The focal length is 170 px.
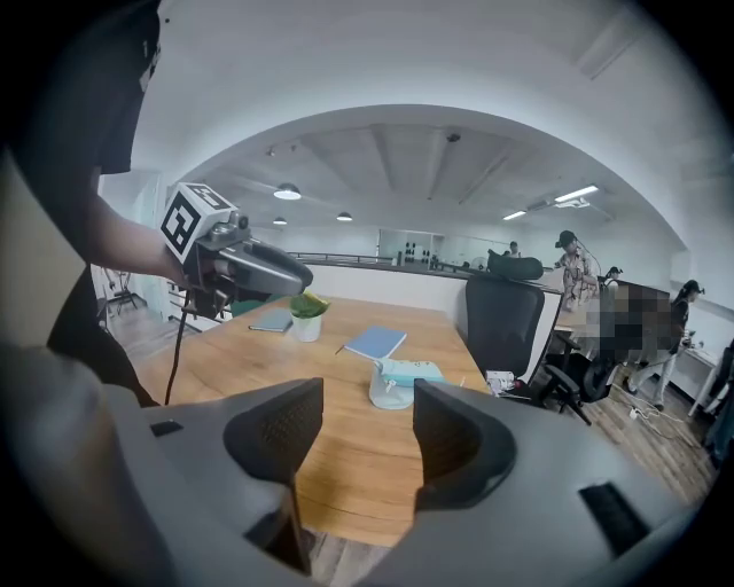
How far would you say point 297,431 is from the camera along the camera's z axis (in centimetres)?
8.0

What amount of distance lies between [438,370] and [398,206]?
6.038 metres

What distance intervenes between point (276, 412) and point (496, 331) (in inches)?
42.48

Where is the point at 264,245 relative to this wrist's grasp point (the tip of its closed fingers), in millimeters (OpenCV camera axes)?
(-136, -120, 105)

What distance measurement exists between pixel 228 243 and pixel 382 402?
0.382 m

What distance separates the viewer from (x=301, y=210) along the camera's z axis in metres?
5.771

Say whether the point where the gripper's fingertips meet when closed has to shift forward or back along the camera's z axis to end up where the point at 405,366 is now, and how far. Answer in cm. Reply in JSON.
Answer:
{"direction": "forward", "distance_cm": 20.9}

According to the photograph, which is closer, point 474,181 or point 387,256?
point 474,181

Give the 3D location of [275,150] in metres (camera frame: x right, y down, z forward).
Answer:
(-1.925, -2.987, 2.714)

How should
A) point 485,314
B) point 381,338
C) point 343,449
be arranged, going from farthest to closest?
point 485,314 → point 381,338 → point 343,449

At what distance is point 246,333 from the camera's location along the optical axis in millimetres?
570

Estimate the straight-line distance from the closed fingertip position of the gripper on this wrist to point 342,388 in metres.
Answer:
0.331

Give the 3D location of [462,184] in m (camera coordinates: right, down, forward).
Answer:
(2.565, -3.007, 3.888)

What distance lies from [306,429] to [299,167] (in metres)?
4.932

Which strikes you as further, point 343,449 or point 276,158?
point 276,158

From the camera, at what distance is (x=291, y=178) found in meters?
3.845

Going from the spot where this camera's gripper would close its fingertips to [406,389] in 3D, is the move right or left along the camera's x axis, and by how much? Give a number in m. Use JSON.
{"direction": "right", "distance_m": 0.082}

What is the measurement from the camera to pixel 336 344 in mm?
575

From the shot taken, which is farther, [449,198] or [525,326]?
[449,198]

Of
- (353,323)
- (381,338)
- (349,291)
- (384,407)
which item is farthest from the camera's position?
(349,291)

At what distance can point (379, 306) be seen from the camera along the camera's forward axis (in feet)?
3.277

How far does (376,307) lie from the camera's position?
3.227ft

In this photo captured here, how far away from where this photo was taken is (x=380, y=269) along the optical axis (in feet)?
3.397

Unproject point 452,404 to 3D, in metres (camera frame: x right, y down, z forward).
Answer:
(0.041, 0.053, 0.070)

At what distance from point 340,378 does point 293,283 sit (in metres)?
0.322

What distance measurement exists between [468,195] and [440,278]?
507.2cm

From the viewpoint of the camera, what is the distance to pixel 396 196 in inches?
208.69
